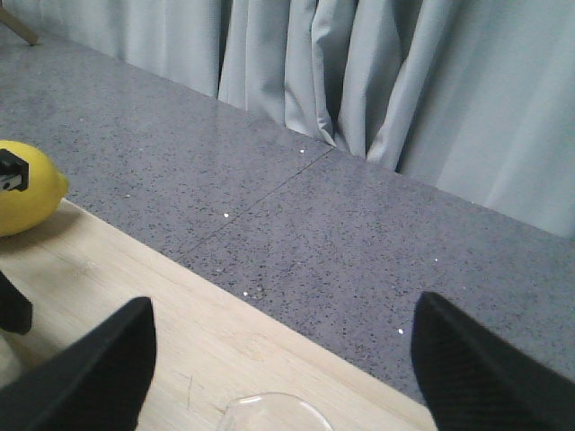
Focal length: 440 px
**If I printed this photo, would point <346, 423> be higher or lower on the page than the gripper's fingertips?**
Lower.

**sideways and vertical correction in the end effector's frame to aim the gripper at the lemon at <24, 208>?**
Left 6.9 in / down 1.4 in.

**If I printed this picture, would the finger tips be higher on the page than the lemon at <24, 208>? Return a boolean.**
False.

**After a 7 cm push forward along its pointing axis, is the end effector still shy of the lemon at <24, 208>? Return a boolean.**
True

